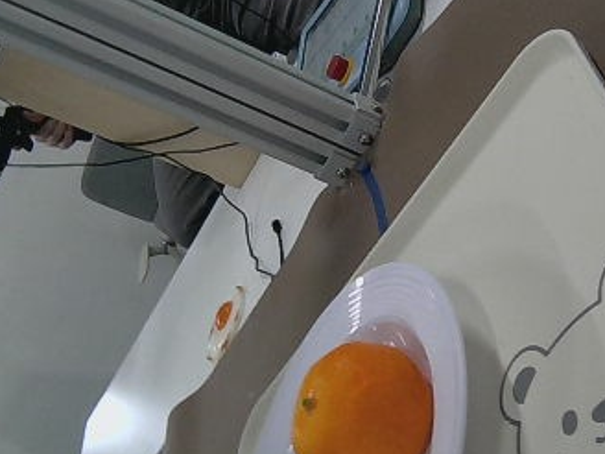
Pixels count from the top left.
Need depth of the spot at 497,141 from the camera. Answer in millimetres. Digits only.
465
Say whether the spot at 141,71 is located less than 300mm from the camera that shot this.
nope
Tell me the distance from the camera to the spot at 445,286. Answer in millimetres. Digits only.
461
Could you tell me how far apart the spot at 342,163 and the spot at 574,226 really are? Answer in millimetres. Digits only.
283
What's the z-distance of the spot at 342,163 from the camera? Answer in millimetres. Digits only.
636
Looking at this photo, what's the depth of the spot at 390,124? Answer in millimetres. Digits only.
611
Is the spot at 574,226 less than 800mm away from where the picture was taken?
yep
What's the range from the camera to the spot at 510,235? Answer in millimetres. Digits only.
419
